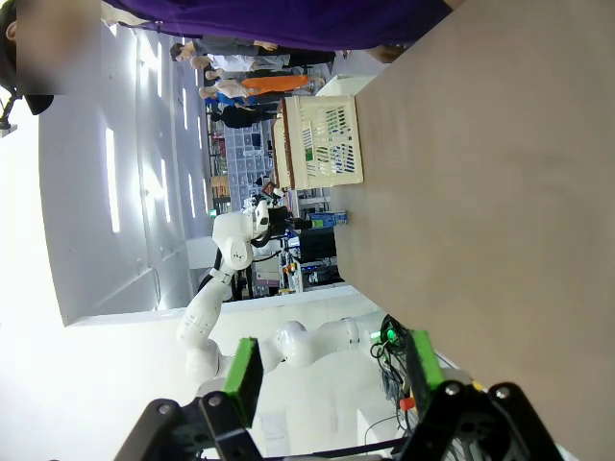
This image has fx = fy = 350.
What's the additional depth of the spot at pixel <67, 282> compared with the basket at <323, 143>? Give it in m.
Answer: 1.01 meters
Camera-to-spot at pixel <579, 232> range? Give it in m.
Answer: 0.27 meters
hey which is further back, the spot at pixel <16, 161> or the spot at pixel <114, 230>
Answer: the spot at pixel <114, 230>
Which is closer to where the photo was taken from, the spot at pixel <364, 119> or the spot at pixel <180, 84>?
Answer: the spot at pixel <364, 119>
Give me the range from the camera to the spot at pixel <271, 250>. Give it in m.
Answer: 2.86 meters
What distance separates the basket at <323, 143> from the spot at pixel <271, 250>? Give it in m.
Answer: 2.05 meters
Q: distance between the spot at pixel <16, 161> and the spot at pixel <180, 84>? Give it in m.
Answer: 4.03 meters
